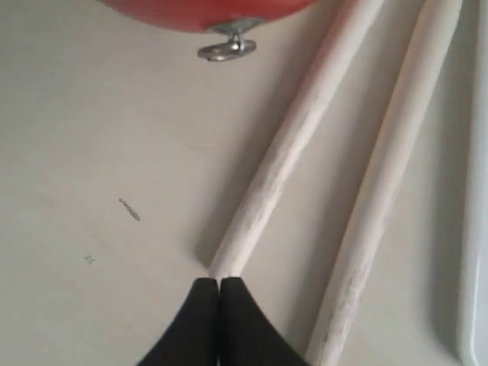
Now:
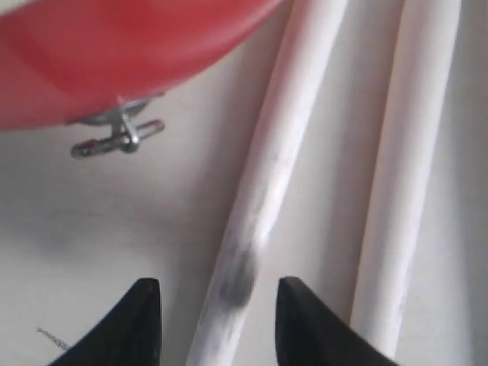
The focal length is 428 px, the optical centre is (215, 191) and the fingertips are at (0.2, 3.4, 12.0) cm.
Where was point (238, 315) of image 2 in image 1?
[269, 205]
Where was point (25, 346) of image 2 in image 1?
[107, 210]
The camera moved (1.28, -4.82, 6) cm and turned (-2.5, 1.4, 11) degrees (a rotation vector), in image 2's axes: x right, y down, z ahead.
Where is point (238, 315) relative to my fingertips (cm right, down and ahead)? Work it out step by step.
Same point in image 1: (269, 205)
Lens distortion: small
Corrected for the turn = (269, 205) rotated by (2.5, -1.4, -11) degrees = (258, 177)
Shift in y = 177 − 315 = -138 px
Pixels from centre = 177 − 191 = -14 px
Depth = (focal length × move down − pixels from centre × move ahead) ÷ shift = (428 × (-4.82) − (-14) × 6) ÷ (-138) = (-2062.96 − (-84)) ÷ (-138) = -1978.96 ÷ (-138) = 14.3 cm
Right of the camera = (x − centre x) × depth ÷ focal length = (238 − 215) × 14.3 ÷ 428 = 0.8 cm
Down from the camera = (y − centre y) × depth ÷ focal length = (315 − 191) × 14.3 ÷ 428 = 4.1 cm
From the fingertips = (right, down, depth) − fingertips = (0.8, 4.1, 14.3) − (0.2, 3.4, 12.0) = (0.6, 0.7, 2.3) cm
Would the fingertips close on that exact spot? no
